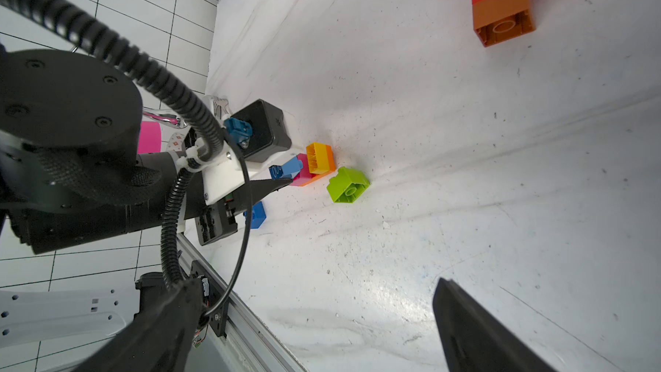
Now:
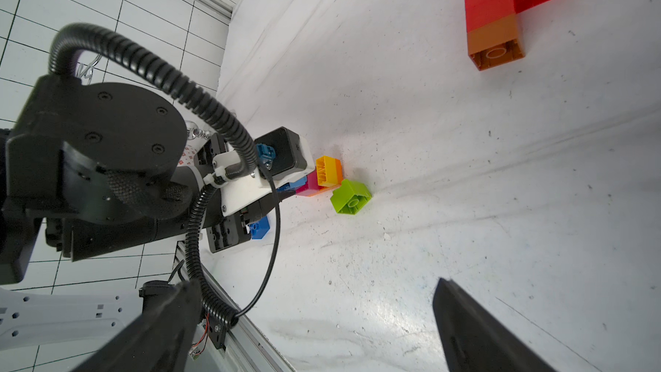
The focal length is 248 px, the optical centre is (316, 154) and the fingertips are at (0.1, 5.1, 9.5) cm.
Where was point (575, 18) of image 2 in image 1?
out of view
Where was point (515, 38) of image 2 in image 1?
[525, 9]
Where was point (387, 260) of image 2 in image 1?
[386, 249]
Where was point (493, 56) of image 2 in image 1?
[500, 30]
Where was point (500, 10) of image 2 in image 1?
out of view
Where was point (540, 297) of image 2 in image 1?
[546, 287]
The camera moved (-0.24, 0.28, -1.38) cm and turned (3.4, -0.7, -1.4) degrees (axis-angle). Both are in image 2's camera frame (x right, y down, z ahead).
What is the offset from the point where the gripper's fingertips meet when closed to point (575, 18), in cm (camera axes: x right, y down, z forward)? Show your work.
Match in image 1: out of view, so can't triangulate
Depth by eye ≈ 17.7 cm
Right of the camera ≈ 18.6 cm
Down from the camera ≈ -9.1 cm
Offset = (right, down, depth) − fingertips = (18.6, -9.1, 17.7) − (0.1, 5.1, 9.5) = (18.5, -14.2, 8.2) cm
Would closing now pinch that exact spot? no
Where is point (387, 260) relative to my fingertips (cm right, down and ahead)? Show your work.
Match in image 1: (386, 249)
Lens distortion: small
With the camera's turn undone = (386, 249) rotated by (-3.4, 0.7, 1.4) degrees = (389, 268)
Disparity in y = 268 − 260 = 8 px, too small to triangulate
Depth by eye ≈ 25.0 cm
Right of the camera ≈ 7.2 cm
Down from the camera ≈ 10.1 cm
Offset = (right, down, depth) − fingertips = (7.2, 10.1, 25.0) − (0.1, 5.1, 9.5) = (7.1, 5.0, 15.5) cm
Would closing now pinch that exact spot? no
